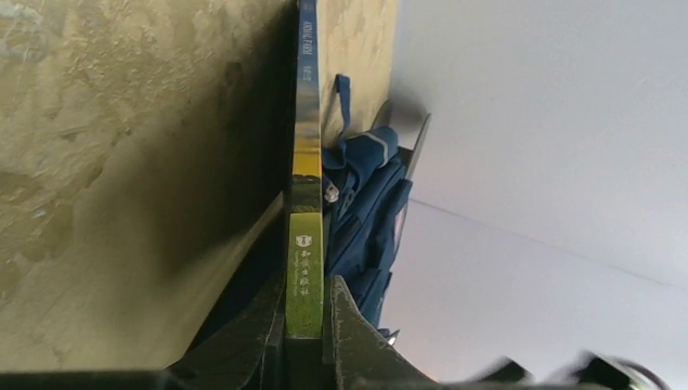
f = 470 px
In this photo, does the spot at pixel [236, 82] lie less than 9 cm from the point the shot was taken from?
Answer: Nope.
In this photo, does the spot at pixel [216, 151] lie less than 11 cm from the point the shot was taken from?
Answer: Nope.
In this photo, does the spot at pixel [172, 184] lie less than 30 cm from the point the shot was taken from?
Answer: Yep.
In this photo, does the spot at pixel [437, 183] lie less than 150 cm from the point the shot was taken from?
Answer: Yep.
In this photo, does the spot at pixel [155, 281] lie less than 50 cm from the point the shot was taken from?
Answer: Yep.
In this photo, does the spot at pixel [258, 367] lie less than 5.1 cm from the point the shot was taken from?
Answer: Nope.
